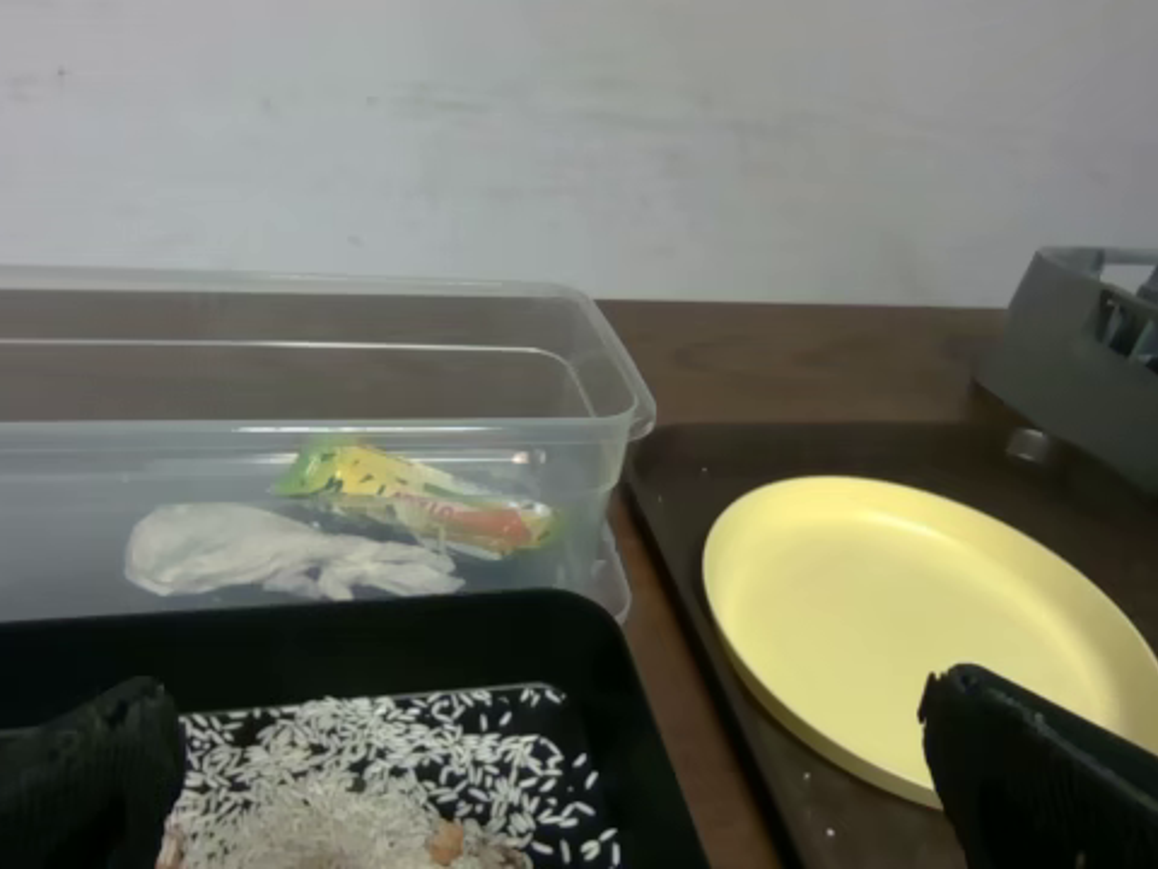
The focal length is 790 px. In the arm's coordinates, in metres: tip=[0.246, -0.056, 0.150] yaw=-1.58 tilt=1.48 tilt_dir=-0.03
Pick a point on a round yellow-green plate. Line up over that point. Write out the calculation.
Round yellow-green plate: pixel (874, 587)
Going straight down, the gripper lands: below the picture
Error right in the picture ≈ 0.174 m
Error up in the picture ≈ 0.207 m
Picture right, in the arm's axes = (cos(yaw), sin(yaw)) = (cos(-1.58), sin(-1.58)) = (-0.009, -1.000)
Picture up, in the arm's axes = (-sin(yaw), cos(yaw)) = (1.000, -0.009)
Move = error right * picture right + error up * picture up = 0.174 * (-0.009, -1.000) + 0.207 * (1.000, -0.009) = (0.205, -0.176) m
Target = tip + move = (0.246, -0.056) + (0.205, -0.176) = (0.451, -0.232) m
Distance to move = sqrt(0.205^2 + (-0.176)^2) = 0.270 m
Lined up to begin with (within 0.02 m)? 0.270 >= 0.02, so no
